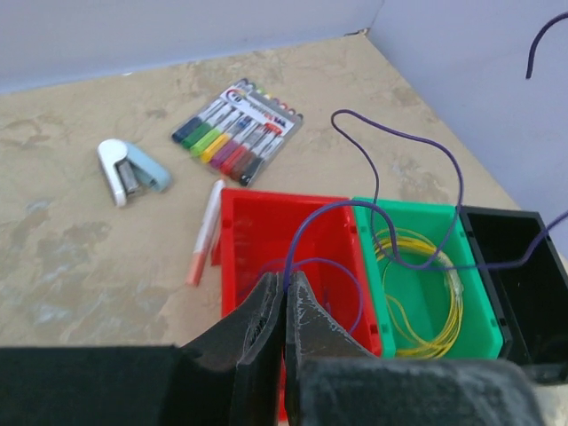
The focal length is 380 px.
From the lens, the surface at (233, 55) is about 0.531 meters away.
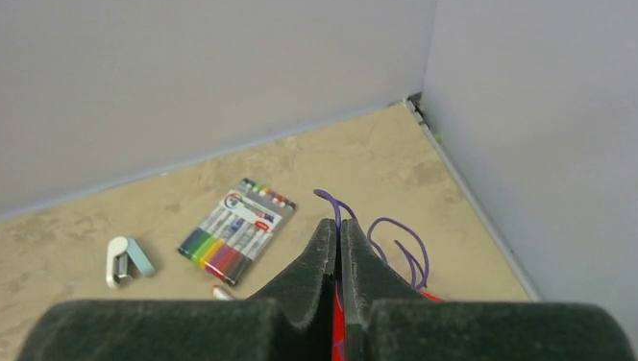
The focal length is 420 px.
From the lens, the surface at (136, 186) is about 0.647 meters away.
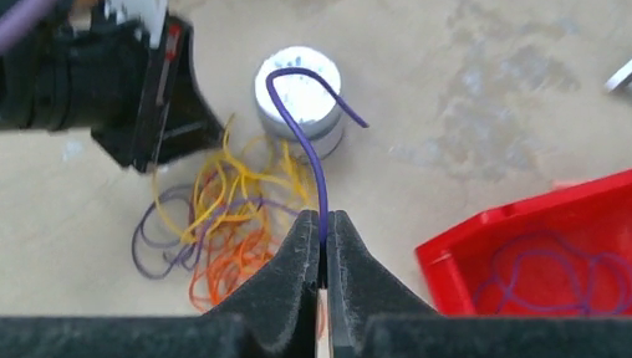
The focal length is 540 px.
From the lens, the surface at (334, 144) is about 0.426 meters away.
